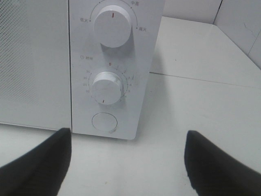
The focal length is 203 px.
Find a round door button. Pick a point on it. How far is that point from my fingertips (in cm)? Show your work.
Where the fingertips would meet: pixel (130, 143), depth ≈ 12.0 cm
Round door button: pixel (104, 121), depth ≈ 28.0 cm
Forward = object depth − fingertip depth = 28.0 − 12.0 = 16.0 cm
Right of the fingertips ≈ -3.6 cm
Down from the fingertips ≈ 1.2 cm
Distance = √(forward² + right² + down²) = √(16.0² + (-3.6)² + 1.2²) = 16.4 cm
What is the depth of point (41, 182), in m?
0.077
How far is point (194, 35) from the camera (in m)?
0.817
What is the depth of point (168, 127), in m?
0.352
